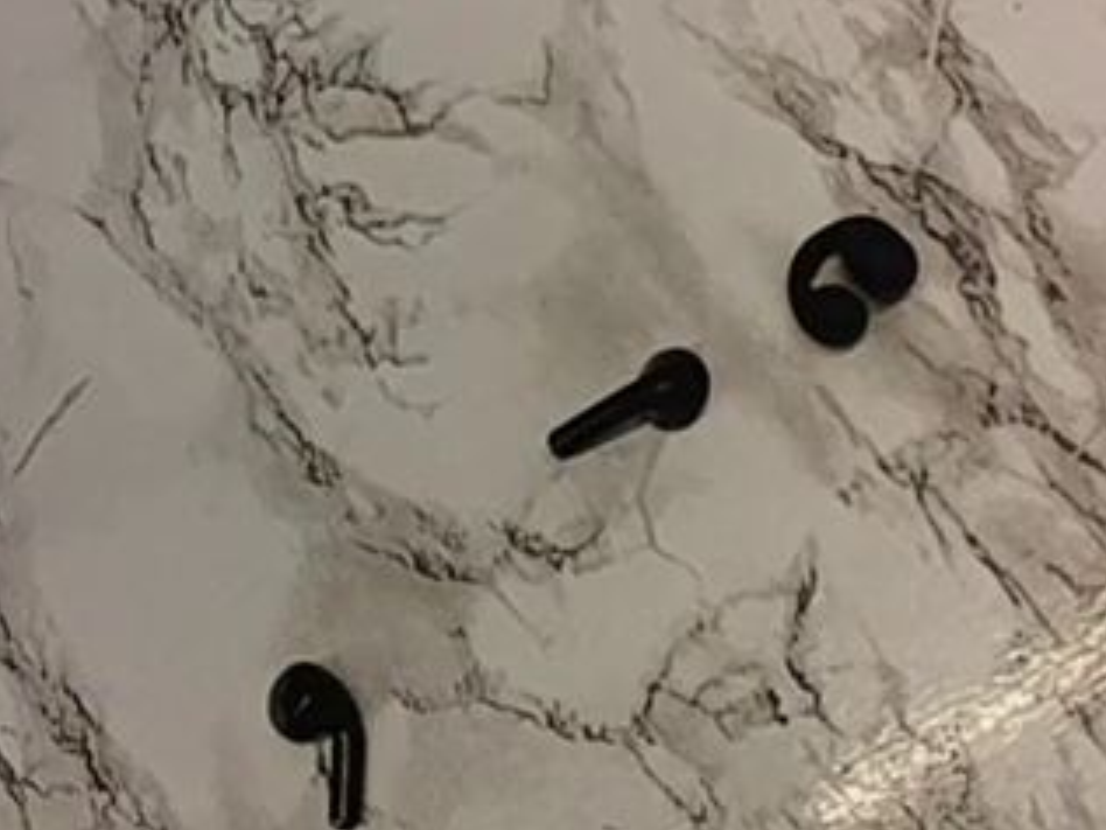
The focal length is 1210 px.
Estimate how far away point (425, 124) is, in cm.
27.0
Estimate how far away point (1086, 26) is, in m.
0.236
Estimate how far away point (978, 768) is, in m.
0.189
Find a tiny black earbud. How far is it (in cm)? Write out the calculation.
Position in the image: (309, 705)
Endpoints: (288, 671), (363, 794)
Size in pixels = √((363 - 288)² + (794 - 671)²) = 144 px
Actual size ≈ 2.7 cm
Distance from the camera = focal length · actual size / size in pixels = 1210 · 2.7 / 144 = 22.7 cm
